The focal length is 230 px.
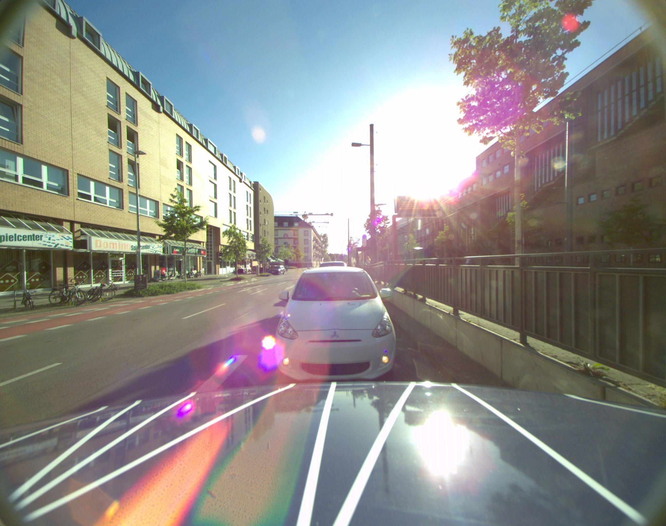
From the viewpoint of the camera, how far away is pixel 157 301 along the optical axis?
40.5ft

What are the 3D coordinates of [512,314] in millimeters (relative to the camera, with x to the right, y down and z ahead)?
(1982, 539, 2604)

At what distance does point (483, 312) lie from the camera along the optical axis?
310cm

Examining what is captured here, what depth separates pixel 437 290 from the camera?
179 inches

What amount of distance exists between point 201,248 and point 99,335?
1025 inches

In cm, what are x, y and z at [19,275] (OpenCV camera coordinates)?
(-1831, 59, 1359)

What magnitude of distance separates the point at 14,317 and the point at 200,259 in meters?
23.3

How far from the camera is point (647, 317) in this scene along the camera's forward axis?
1467 mm

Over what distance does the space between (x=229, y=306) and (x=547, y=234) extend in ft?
124

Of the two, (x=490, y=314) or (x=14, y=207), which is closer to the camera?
(x=490, y=314)

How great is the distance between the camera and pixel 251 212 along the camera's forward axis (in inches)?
1920

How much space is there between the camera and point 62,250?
1446 cm

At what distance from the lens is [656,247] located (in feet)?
64.4

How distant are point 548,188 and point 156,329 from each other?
145 feet

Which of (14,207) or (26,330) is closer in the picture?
(26,330)

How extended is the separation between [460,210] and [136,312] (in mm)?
56957

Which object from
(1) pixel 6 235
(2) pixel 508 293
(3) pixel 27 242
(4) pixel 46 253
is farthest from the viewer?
(4) pixel 46 253

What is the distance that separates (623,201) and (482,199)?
22.1m

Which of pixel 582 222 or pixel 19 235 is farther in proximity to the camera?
pixel 582 222

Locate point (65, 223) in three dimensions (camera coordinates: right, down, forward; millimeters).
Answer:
(-17550, -2732, 15262)

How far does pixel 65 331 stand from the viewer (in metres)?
6.72

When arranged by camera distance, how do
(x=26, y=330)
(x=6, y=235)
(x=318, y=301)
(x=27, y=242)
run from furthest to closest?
(x=27, y=242) > (x=6, y=235) > (x=26, y=330) > (x=318, y=301)

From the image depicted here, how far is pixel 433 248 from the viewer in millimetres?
58426
